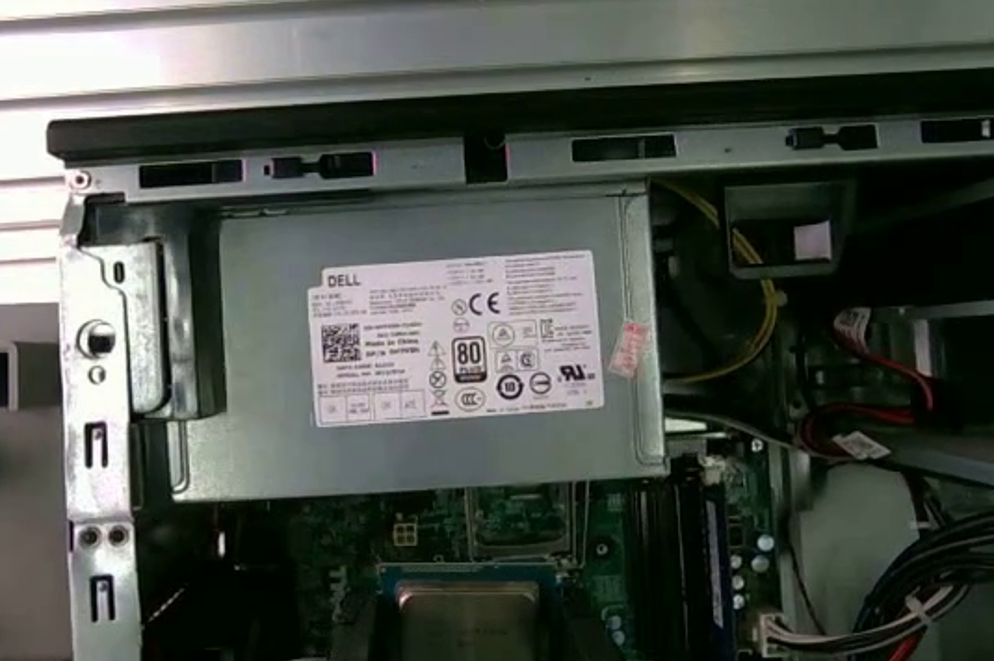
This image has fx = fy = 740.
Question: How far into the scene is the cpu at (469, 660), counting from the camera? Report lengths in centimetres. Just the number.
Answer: 14.9

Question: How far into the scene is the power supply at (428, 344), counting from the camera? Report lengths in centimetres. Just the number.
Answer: 19.8

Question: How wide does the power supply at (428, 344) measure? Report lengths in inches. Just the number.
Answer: 3.1

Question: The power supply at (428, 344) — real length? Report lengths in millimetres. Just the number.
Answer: 115

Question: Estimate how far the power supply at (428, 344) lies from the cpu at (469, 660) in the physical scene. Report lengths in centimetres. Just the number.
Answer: 8.1

